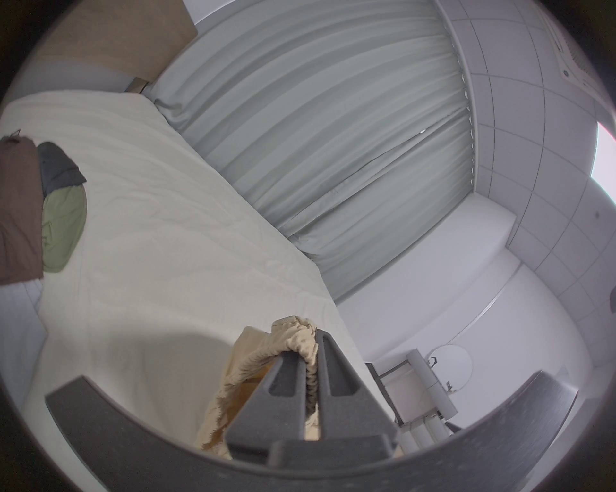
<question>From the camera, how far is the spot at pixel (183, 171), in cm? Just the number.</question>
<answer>56.2</answer>
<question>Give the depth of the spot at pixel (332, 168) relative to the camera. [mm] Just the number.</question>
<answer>1179</answer>
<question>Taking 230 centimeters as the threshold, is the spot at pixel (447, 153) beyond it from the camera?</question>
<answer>No.</answer>
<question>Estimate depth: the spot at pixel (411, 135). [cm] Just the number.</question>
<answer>113.5</answer>
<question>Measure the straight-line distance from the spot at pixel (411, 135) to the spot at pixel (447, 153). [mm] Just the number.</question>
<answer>620</answer>
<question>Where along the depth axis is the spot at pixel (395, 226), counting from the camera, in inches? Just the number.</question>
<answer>66.5</answer>
